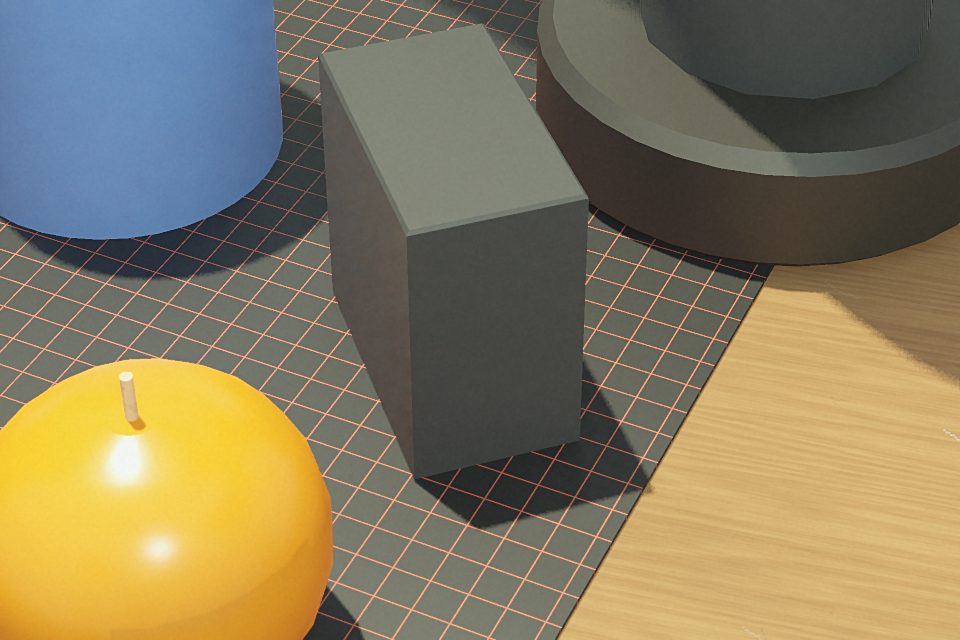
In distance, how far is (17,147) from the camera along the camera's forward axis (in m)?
0.531

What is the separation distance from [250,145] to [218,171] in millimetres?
12

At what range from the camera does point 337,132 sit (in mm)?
480

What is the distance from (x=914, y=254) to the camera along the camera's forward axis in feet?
1.777

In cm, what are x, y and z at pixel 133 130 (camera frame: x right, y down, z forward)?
(-8.4, -4.6, 52.5)

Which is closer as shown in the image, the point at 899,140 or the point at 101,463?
the point at 101,463

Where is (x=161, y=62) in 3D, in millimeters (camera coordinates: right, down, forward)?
(-76, -62, 515)

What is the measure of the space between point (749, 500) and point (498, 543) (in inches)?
2.26

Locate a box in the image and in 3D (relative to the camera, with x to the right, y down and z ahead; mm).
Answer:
[455, 247], at (-5, -15, 440)

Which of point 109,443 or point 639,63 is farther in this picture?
point 639,63

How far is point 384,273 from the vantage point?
0.463 metres

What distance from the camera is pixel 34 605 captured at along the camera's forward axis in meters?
0.391

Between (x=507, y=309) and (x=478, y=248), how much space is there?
0.76 inches

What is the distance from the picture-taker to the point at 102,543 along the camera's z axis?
0.387 m

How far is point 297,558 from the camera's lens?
1.323ft

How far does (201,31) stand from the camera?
51.7 cm

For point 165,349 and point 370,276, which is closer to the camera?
point 370,276

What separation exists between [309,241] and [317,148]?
39mm
